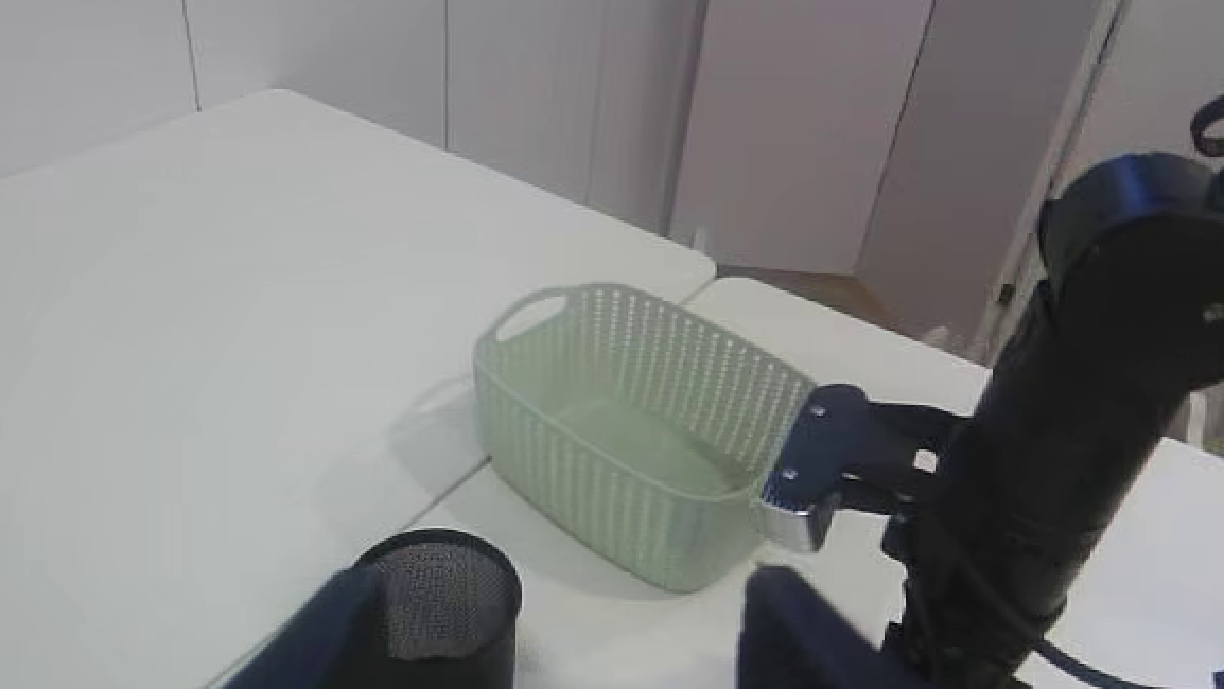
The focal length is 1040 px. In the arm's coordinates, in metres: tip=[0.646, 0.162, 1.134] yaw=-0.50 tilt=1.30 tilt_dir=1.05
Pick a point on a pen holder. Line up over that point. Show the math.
Pen holder: pixel (433, 658)
Where the gripper would land: below the picture
Offset right in the picture ≈ -0.030 m
Offset up in the picture ≈ 0.211 m
Picture right, in the arm's axes = (cos(yaw), sin(yaw)) = (cos(-0.50), sin(-0.50)) = (0.878, -0.479)
Picture up, in the arm's axes = (-sin(yaw), cos(yaw)) = (0.479, 0.878)
Move = offset right · picture right + offset up · picture up = -0.030 · (0.878, -0.479) + 0.211 · (0.479, 0.878) = (0.075, 0.200) m
New position = tip + move = (0.646, 0.162) + (0.075, 0.200) = (0.721, 0.362) m
Distance to move = √(0.075² + 0.200²) = 0.214 m
Already lined up (within 0.02 m)? 0.214 ≥ 0.02, so no
